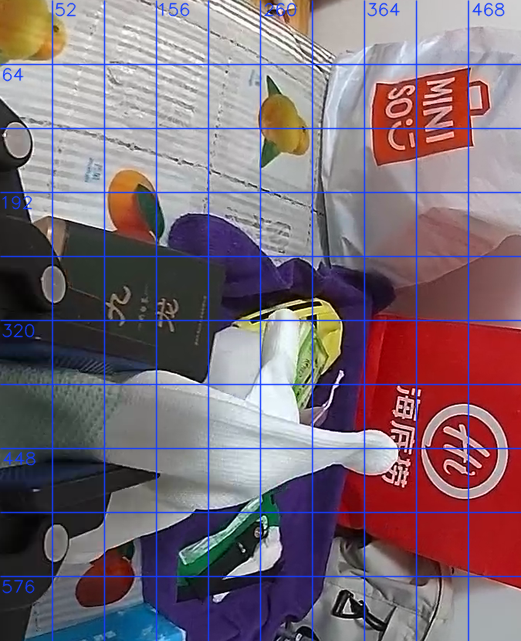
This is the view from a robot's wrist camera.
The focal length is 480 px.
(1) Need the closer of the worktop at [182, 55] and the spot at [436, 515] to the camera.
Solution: the worktop at [182, 55]
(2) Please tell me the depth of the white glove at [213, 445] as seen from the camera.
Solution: approx. 0.114m
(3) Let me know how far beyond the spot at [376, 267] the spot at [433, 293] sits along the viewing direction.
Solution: approx. 0.093m
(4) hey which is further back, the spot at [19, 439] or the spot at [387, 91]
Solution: the spot at [387, 91]
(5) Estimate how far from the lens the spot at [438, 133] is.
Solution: approx. 0.328m
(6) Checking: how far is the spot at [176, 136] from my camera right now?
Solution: approx. 0.336m
